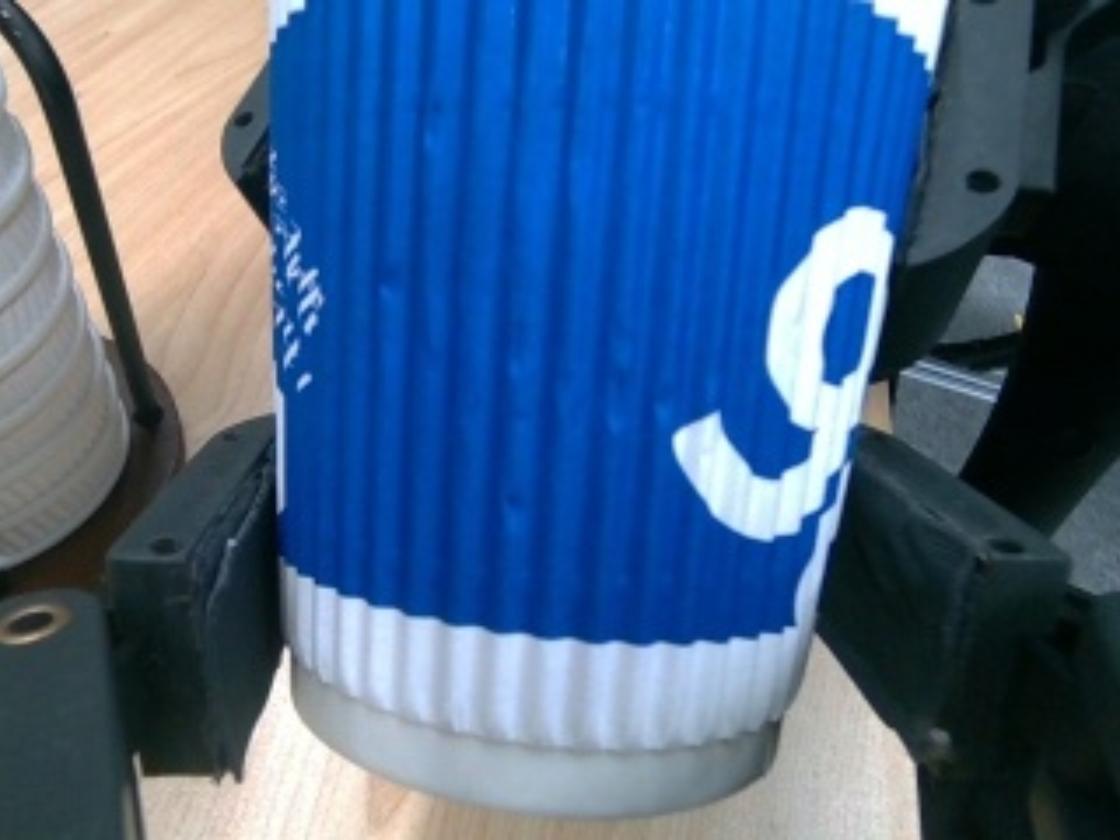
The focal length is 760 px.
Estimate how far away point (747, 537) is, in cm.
6.3
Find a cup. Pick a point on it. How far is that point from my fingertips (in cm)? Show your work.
Where the fingertips would meet: at (532, 463), depth ≈ 11.2 cm
Cup: at (593, 183), depth ≈ 5.4 cm
Forward = object depth - fingertip depth = 5.4 - 11.2 = -5.8 cm
Right of the fingertips ≈ -0.1 cm
Down from the fingertips ≈ -2.3 cm
Straight-line distance = √(forward² + right² + down²) = √((-5.8)² + (-0.1)² + (-2.3)²) = 6.2 cm
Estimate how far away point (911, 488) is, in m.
0.075
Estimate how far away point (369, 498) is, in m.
0.065
